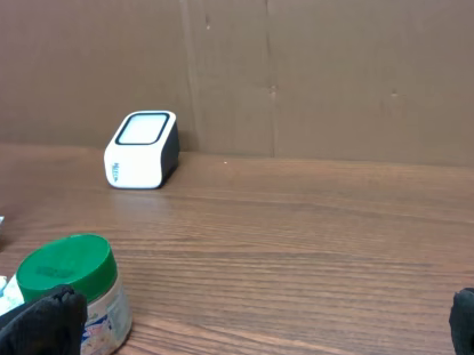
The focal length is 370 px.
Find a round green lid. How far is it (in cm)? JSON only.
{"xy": [74, 261], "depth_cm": 27.7}
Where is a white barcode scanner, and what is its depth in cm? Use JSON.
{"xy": [143, 150], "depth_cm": 54.6}
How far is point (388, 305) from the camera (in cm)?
33.3
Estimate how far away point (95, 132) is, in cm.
74.8
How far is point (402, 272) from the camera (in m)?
0.37
